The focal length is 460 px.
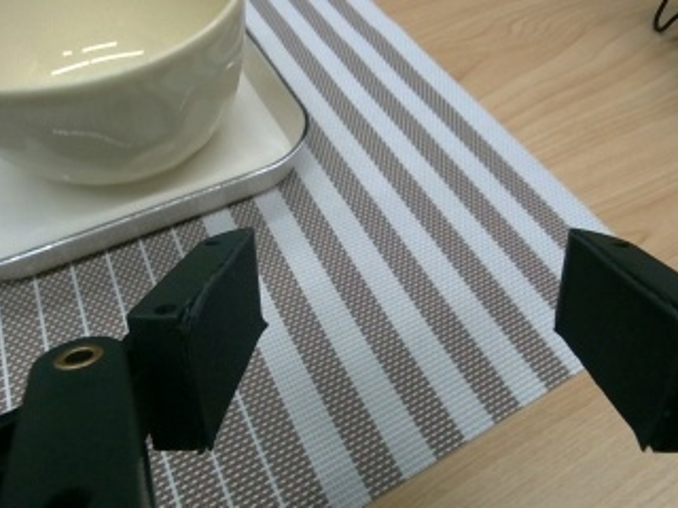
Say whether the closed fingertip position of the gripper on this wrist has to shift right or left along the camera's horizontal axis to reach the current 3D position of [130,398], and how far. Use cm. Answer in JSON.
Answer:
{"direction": "left", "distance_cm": 4.5}

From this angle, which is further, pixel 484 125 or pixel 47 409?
pixel 484 125

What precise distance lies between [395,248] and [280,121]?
87 mm

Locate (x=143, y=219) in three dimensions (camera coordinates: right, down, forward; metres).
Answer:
(-0.073, -0.013, 0.178)

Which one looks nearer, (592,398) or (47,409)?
(47,409)

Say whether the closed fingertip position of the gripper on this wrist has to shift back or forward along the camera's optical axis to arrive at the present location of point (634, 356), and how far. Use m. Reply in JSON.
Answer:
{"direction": "back", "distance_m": 0.035}

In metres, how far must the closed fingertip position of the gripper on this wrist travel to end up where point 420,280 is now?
0.066

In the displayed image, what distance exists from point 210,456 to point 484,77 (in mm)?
227

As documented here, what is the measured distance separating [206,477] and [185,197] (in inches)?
3.90

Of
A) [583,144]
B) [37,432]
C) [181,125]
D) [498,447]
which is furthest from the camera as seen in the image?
[583,144]

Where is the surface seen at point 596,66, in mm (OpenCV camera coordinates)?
(150, -110, 257)

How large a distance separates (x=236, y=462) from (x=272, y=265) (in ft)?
0.231

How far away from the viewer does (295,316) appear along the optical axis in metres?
0.167

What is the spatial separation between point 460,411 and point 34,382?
4.69 inches

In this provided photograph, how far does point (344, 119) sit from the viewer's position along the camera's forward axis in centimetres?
22.8

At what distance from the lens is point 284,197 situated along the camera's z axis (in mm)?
199

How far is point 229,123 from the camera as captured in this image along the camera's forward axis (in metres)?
0.223

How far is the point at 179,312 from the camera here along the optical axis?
0.072 meters

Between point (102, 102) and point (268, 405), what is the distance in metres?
0.105

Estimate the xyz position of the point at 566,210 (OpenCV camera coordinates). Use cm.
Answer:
(10.0, -1.9, 19.4)

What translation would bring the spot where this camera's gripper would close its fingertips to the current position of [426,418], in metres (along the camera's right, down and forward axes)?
(0.010, 0.051, 0.035)

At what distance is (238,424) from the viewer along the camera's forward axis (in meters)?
0.146

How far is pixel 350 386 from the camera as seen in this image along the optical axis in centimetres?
15.2

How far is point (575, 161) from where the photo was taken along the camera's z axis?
211 mm

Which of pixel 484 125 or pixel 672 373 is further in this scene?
pixel 484 125

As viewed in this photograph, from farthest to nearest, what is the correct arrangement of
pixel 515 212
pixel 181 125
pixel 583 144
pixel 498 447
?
pixel 583 144
pixel 515 212
pixel 181 125
pixel 498 447

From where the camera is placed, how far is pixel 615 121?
0.751 ft
